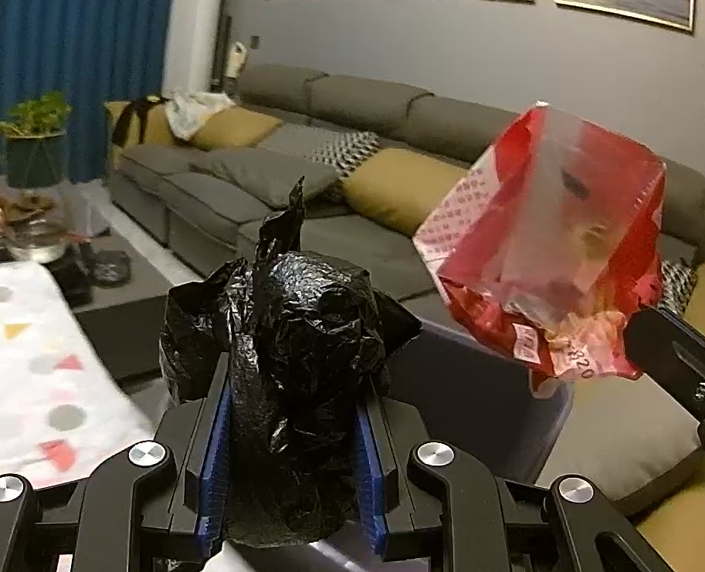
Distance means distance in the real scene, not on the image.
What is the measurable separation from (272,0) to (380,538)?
126.73 inches

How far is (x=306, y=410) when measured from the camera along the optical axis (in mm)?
107

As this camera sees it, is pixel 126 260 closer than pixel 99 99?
Yes

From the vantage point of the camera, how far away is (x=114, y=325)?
90.6 cm

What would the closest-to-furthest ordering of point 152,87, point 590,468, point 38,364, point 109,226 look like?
point 38,364, point 590,468, point 109,226, point 152,87

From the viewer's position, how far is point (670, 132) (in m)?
1.375

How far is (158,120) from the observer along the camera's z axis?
7.921 ft

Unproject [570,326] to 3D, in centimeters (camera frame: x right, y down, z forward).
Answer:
(7.0, 1.4, 14.0)

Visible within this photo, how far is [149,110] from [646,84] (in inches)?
98.40

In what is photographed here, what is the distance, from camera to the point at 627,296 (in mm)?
139

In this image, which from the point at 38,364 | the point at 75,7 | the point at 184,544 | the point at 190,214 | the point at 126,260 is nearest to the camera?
the point at 184,544

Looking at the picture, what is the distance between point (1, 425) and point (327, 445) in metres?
0.307

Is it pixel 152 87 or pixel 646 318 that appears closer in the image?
pixel 646 318

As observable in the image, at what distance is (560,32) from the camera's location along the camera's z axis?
156.0cm

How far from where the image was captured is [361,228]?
167.0 cm

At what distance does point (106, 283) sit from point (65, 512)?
1.016 metres

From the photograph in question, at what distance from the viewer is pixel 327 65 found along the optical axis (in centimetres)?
244.7

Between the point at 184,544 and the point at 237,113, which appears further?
the point at 237,113

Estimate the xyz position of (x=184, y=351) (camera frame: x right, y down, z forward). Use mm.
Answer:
(-43, 17, 115)

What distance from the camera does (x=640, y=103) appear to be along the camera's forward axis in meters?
1.427

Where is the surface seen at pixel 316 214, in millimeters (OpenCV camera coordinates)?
(-131, -264, 1739)

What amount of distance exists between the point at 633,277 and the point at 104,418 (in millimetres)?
346

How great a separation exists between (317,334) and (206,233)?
168.8 centimetres
